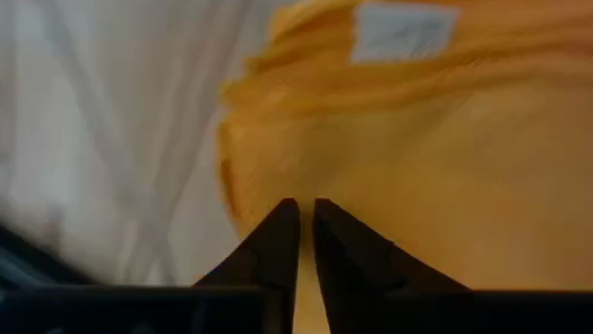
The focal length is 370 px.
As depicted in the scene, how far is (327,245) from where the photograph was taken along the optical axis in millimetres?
87

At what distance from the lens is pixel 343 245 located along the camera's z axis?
76mm

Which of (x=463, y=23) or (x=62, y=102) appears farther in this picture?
(x=62, y=102)

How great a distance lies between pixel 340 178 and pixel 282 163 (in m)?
0.024

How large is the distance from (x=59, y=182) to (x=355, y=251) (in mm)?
213

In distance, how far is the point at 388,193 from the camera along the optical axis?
150mm

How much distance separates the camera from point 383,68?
0.424ft

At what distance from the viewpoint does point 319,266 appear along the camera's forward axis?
0.313ft

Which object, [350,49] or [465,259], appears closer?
[350,49]

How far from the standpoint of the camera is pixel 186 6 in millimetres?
142

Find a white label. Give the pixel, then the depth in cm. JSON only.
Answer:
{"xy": [401, 27], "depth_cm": 12.2}

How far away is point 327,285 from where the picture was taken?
89 mm

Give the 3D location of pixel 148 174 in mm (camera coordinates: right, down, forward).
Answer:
(-79, 4, 193)

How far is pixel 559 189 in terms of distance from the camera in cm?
13.8

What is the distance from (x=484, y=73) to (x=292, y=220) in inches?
3.32

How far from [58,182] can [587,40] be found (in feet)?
0.853

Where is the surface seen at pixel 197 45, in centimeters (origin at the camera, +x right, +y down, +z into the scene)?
(-4.1, -5.1, 14.9)
